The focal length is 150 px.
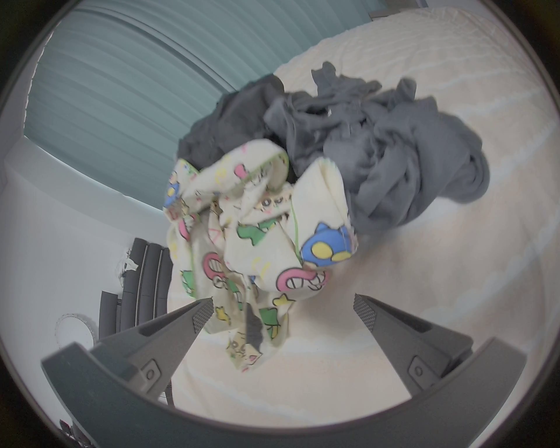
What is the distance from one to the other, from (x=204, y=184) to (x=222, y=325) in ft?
0.481

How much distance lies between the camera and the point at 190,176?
0.169 metres

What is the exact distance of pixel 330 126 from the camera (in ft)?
0.442

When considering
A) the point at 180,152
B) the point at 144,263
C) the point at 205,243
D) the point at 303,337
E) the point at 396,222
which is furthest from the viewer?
the point at 144,263

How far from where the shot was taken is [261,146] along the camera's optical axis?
0.368ft

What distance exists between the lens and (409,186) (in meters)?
0.081

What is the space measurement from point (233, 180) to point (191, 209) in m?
0.086

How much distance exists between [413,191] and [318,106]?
0.555ft

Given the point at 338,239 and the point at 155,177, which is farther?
the point at 155,177

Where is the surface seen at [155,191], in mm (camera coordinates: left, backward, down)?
(1461, -1432, -376)

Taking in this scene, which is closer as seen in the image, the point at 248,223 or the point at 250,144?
the point at 250,144

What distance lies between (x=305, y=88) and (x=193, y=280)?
1.548 feet

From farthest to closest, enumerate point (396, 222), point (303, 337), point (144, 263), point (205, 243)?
point (144, 263), point (205, 243), point (303, 337), point (396, 222)

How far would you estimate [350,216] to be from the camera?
97 mm

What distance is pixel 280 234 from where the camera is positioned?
0.122m

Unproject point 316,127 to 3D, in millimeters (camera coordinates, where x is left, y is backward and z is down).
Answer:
(-38, -135, -98)

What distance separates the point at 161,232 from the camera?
154.1 centimetres

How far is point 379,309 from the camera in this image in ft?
0.197

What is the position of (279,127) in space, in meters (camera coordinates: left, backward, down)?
(0.000, -0.134, -0.096)

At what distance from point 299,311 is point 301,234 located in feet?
0.260

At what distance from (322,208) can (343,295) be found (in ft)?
0.249

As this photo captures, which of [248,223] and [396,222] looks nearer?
[396,222]

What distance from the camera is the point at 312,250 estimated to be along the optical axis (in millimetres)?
104
